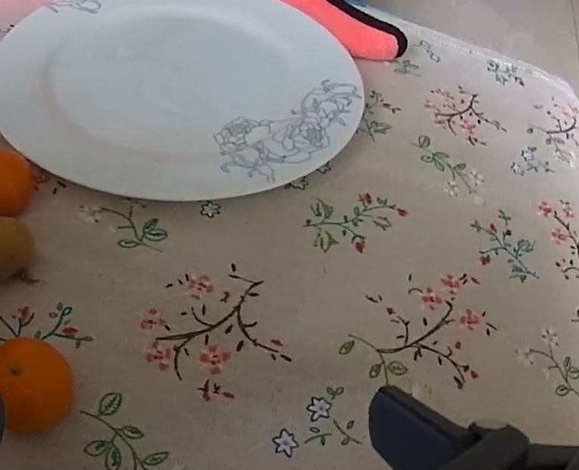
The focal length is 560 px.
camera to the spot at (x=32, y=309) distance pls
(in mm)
Roughly 201 millimeters
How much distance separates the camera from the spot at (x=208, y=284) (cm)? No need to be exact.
Roughly 23 centimeters
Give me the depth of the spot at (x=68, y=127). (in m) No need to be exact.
Roughly 0.25 meters
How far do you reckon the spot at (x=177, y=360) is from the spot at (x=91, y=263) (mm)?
Roughly 55 millimeters
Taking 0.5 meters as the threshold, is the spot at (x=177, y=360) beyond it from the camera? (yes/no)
No
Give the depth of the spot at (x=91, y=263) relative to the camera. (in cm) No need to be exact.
Roughly 22 centimeters
